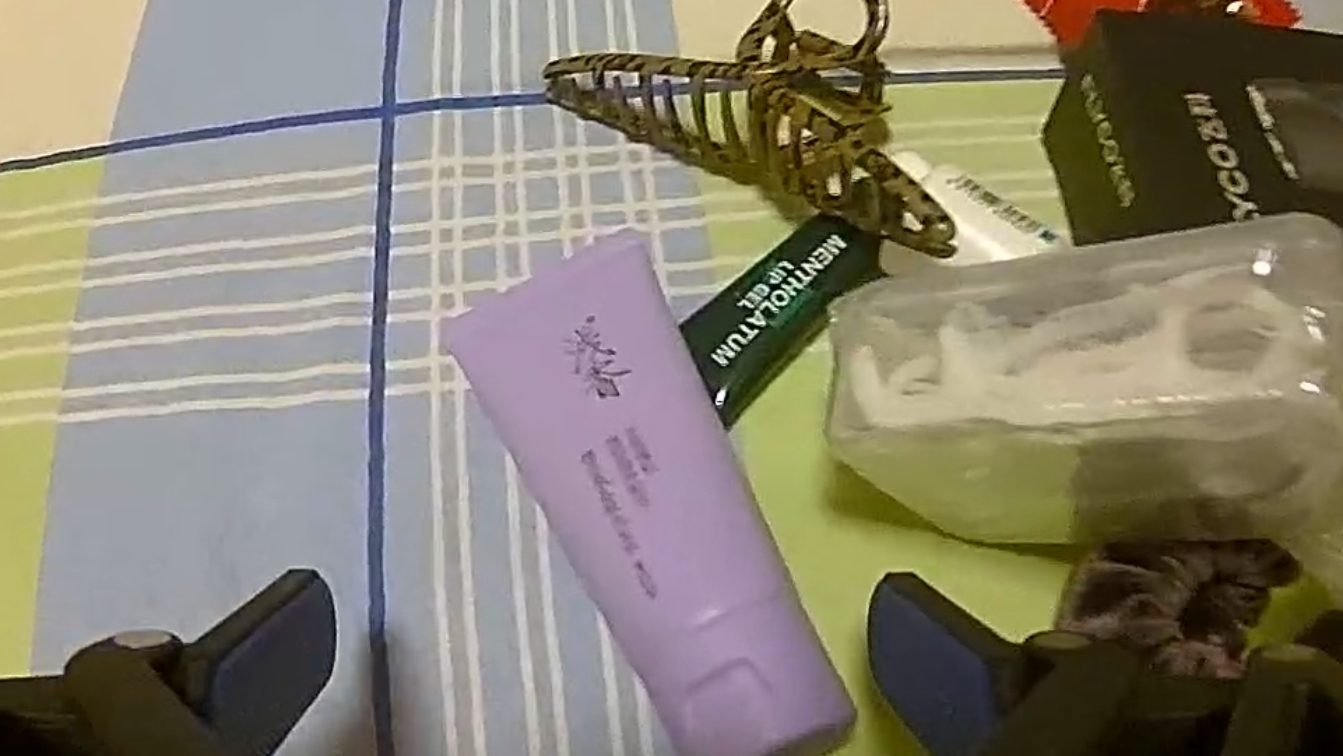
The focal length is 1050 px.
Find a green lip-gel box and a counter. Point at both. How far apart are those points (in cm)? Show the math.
Green lip-gel box: pixel (772, 313), depth: about 20.5 cm
Counter: pixel (289, 34), depth: about 25.8 cm
Gap in the image plane: about 13.8 cm
Depth gap = 25.8 - 20.5 = 5.3 cm
Distance = sqrt(gap in the image plane^2 + depth gap^2) = sqrt(13.8^2 + 5.3^2) = 14.8 cm
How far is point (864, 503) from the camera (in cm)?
19.3
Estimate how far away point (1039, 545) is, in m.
0.19
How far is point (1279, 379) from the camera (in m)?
0.12
